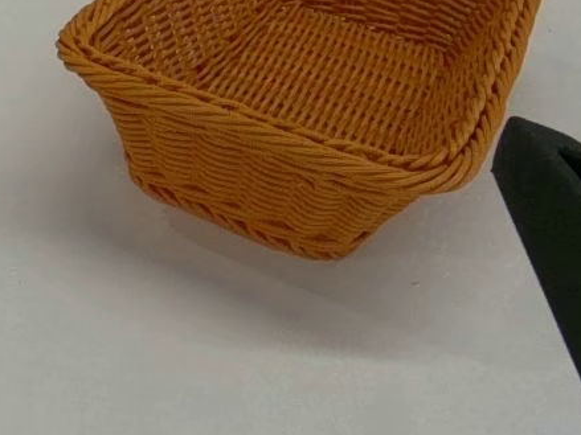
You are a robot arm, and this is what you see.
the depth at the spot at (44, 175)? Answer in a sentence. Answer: In this image, the depth of the spot at (44, 175) is roughly 434 millimeters.
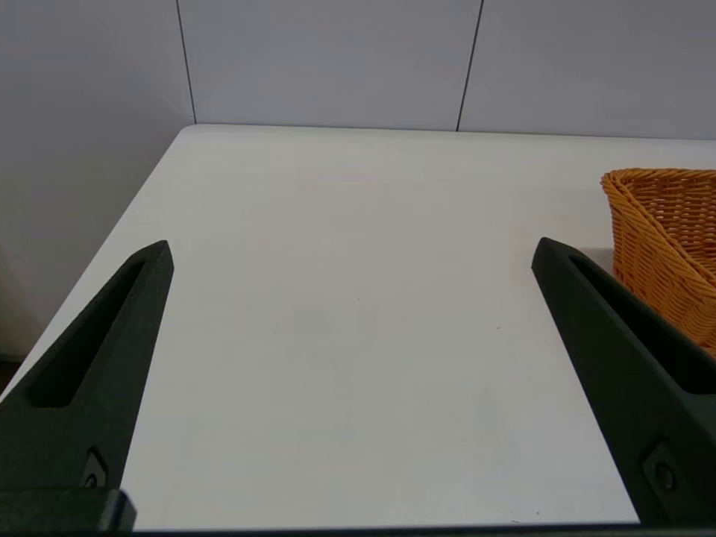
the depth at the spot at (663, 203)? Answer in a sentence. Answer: In this image, the depth of the spot at (663, 203) is roughly 478 millimeters.
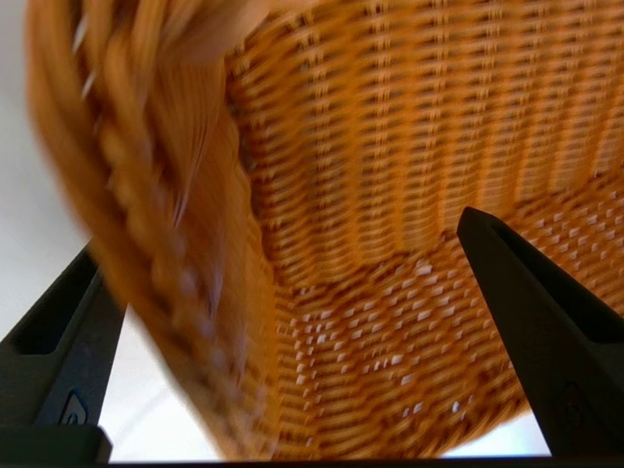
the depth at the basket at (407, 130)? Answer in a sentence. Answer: In this image, the depth of the basket at (407, 130) is roughly 176 millimeters.
